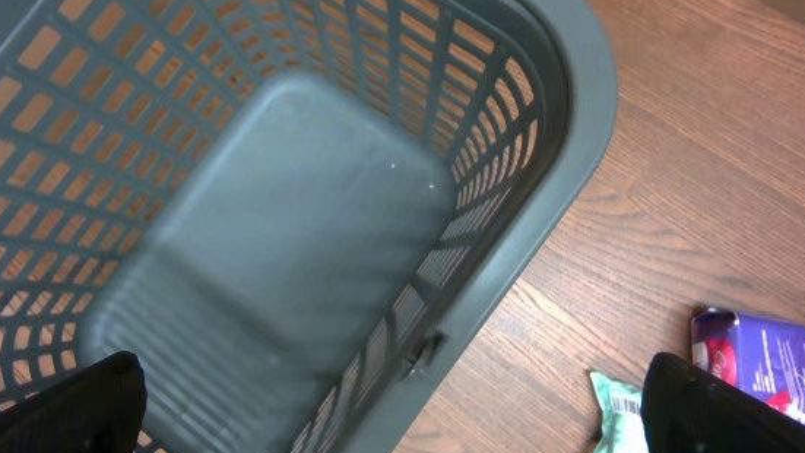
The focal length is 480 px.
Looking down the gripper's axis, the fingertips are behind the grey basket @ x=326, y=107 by 40.2 cm.
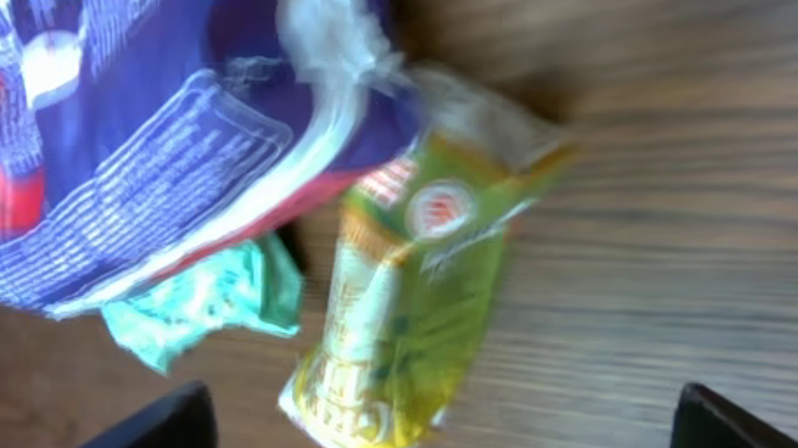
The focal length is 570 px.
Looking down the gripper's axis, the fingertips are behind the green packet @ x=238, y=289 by 10.4 cm.
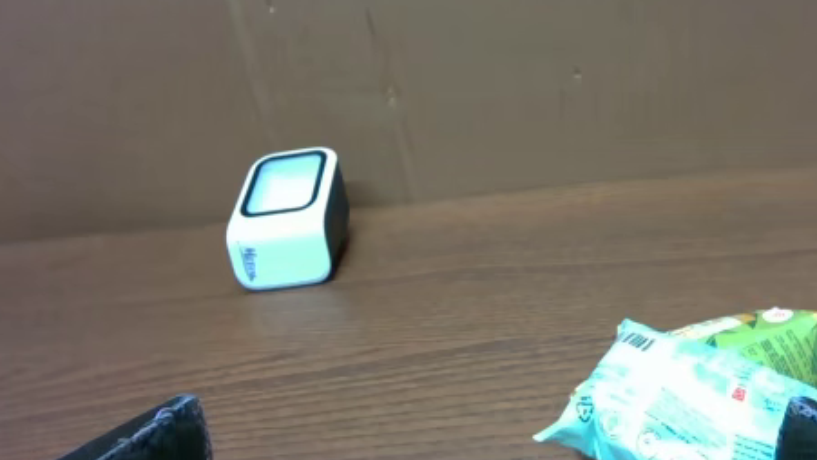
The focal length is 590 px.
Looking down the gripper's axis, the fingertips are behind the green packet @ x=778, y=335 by 17.1 cm.
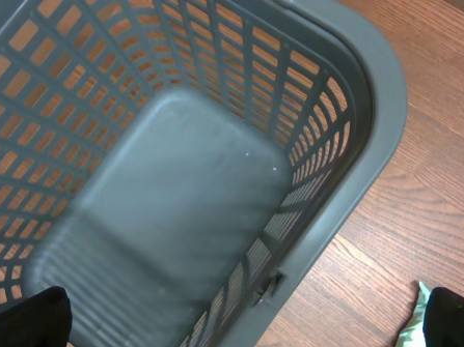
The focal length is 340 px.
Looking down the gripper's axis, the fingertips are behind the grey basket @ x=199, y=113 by 40.1 cm.
